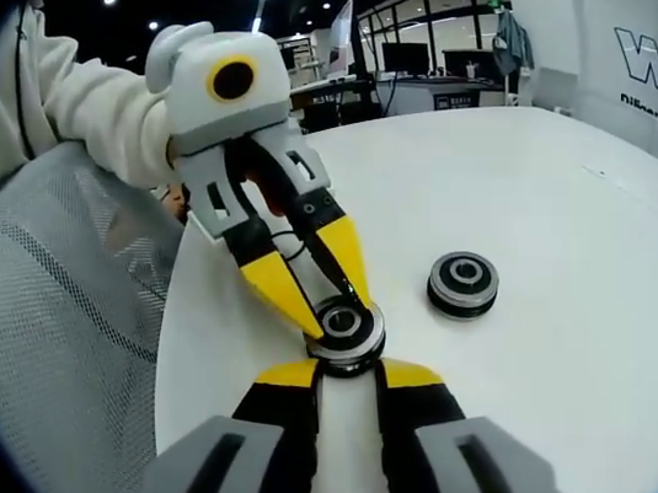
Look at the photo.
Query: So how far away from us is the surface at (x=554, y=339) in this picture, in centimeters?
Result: Close to 9.9 cm.
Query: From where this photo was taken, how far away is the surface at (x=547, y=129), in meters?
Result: About 0.412 m from the camera.
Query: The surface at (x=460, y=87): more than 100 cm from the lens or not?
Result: yes
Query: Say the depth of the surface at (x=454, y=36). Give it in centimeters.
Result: Approximately 252.3 cm.
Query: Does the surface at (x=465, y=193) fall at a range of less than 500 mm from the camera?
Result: yes
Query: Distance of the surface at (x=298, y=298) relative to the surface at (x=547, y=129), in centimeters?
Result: 68.4 cm
